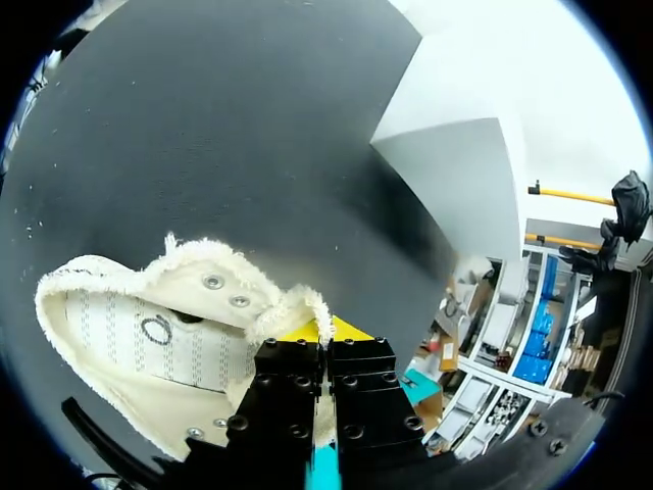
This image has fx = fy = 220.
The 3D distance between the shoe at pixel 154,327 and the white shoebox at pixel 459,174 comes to 30 cm.
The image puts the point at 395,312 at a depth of 28 cm.
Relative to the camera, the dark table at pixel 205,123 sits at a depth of 13 cm.
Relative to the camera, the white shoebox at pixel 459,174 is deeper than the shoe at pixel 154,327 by 8 cm.
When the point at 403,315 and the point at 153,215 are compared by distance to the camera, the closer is the point at 153,215.
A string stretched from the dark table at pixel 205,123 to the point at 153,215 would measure 8 cm.
